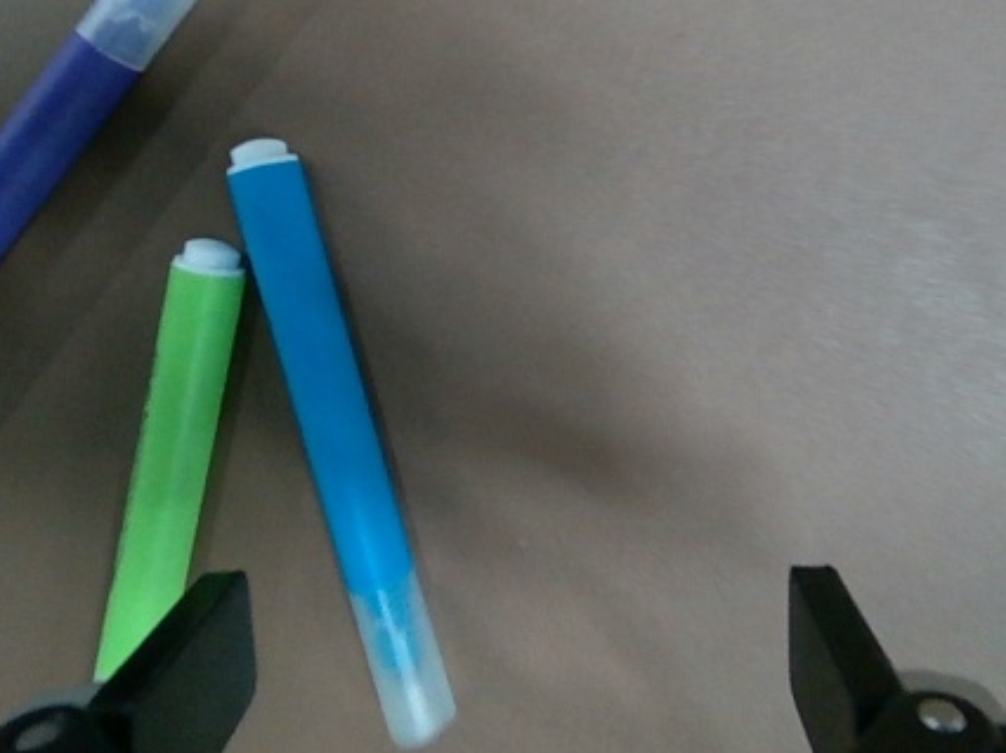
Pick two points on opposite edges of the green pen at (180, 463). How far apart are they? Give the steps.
Actual size: about 1.4 cm
Opposite edges: (138, 455), (207, 469)
Size in the image = sqrt((207 - 138)^2 + (469 - 455)^2) = 70 px
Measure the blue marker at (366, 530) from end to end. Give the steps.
Actual size: about 13.2 cm
Opposite edges: (255, 140), (426, 741)
Size in the image = sqrt((426 - 255)^2 + (741 - 140)^2) = 625 px
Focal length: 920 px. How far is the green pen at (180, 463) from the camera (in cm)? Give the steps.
Depth = focal length * actual size / size in the image = 920 * 1.4 / 70 = 18.4 cm
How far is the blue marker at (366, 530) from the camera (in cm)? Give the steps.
Depth = focal length * actual size / size in the image = 920 * 13.2 / 625 = 19.4 cm
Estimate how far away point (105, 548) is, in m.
0.200
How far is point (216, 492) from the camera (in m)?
0.198
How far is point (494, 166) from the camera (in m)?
0.192
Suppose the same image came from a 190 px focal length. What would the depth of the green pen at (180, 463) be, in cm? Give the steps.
Depth = focal length * actual size / size in the image = 190 * 1.4 / 70 = 3.8 cm
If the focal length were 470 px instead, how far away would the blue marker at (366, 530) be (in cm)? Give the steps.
Depth = focal length * actual size / size in the image = 470 * 13.2 / 625 = 9.9 cm
